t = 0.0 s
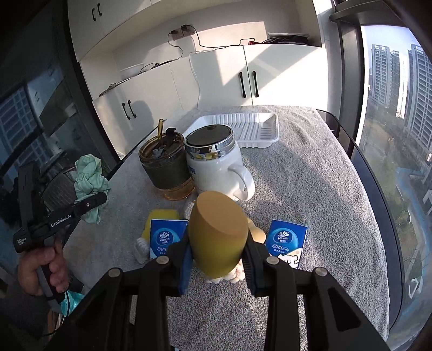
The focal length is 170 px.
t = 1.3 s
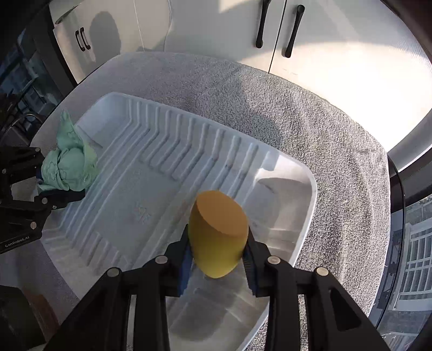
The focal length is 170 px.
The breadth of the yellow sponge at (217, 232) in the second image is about four centimetres.
